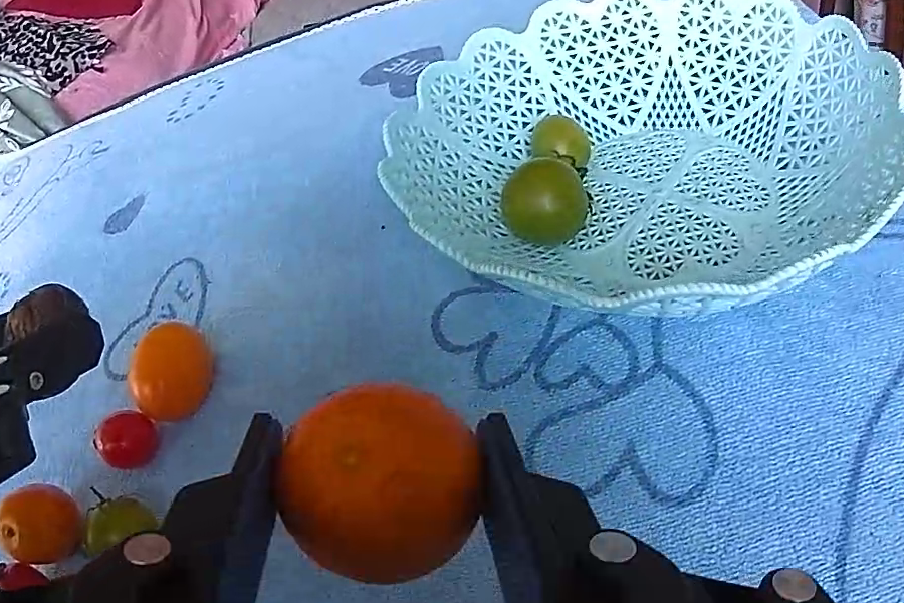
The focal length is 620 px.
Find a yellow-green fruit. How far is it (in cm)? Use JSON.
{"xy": [544, 202], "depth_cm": 22.9}
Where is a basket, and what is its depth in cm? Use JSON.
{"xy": [757, 143], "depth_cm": 23.9}
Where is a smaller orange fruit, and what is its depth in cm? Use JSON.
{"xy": [37, 524], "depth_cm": 20.3}
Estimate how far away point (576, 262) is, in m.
0.236
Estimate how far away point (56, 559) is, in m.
0.210
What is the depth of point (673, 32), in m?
0.273
